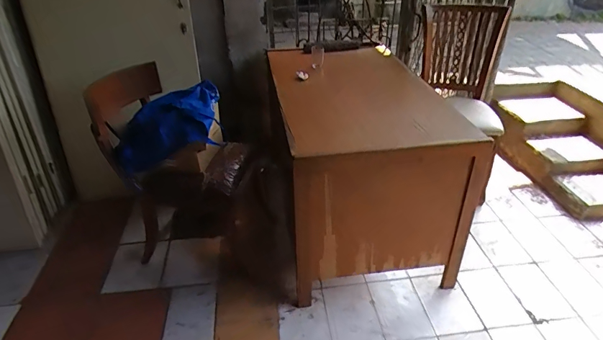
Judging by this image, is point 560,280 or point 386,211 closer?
point 386,211

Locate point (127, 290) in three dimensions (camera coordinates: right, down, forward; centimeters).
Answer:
(-78.8, 54.5, 181.8)

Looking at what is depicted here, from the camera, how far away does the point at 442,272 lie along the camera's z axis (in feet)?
5.913

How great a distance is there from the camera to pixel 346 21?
7.805 ft

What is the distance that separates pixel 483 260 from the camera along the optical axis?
1.932 metres

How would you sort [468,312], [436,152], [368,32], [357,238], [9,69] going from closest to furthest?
1. [436,152]
2. [357,238]
3. [468,312]
4. [9,69]
5. [368,32]

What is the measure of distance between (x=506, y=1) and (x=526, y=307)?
5.428 feet

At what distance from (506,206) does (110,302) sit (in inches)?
81.82

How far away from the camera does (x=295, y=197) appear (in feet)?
4.772

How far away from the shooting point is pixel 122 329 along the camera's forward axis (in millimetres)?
1666

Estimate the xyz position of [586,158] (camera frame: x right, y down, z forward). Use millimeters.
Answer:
(1667, -69, 2351)

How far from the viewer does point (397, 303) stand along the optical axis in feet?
5.680

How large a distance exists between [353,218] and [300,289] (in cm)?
45.2

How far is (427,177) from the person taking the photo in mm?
1379

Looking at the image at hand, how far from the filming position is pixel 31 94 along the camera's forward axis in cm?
201.8

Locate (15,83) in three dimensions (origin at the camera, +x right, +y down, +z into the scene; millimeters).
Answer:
(-1360, -412, 1913)

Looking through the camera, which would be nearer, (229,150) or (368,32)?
(229,150)

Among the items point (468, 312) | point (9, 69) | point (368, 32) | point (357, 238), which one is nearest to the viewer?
point (357, 238)

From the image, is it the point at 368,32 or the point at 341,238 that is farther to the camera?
the point at 368,32

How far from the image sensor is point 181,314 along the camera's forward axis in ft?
5.499

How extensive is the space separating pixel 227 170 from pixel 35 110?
1104 millimetres

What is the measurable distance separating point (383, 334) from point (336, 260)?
0.346 meters

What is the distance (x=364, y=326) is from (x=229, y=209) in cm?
75.3
